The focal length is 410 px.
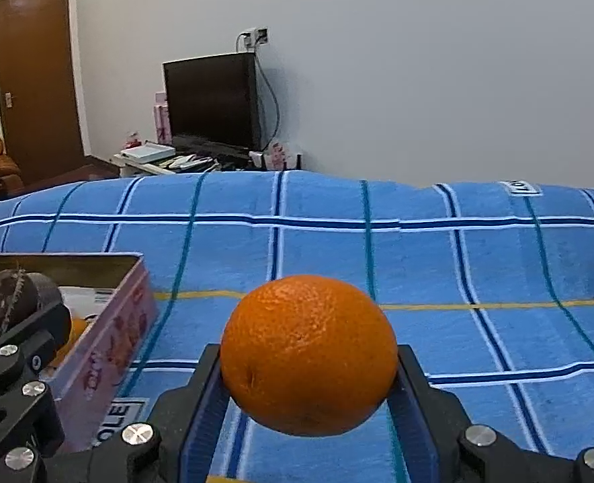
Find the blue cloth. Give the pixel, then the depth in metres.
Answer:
(502, 323), 0.268 metres

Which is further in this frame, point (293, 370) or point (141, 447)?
point (293, 370)

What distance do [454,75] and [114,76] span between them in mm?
2883

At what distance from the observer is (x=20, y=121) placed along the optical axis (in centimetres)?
341.9

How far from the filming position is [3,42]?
3014mm

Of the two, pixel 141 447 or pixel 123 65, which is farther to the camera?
pixel 123 65

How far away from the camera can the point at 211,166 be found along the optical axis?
1866 mm

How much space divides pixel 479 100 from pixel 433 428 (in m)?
1.28

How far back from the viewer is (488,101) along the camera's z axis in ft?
3.67

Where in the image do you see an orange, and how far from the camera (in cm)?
[309, 355], 9.3 cm

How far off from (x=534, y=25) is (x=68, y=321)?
127.2 centimetres

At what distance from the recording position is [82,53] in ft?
11.54

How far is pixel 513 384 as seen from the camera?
0.21 meters

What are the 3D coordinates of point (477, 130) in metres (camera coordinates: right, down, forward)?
(0.567, -0.351, 1.184)

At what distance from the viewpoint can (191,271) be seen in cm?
33.7

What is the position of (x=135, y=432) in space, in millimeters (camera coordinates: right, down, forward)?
(-33, 38, 72)

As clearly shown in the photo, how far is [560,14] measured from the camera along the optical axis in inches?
33.60

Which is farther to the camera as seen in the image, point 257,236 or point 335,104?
point 335,104

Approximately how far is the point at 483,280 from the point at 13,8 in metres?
4.69
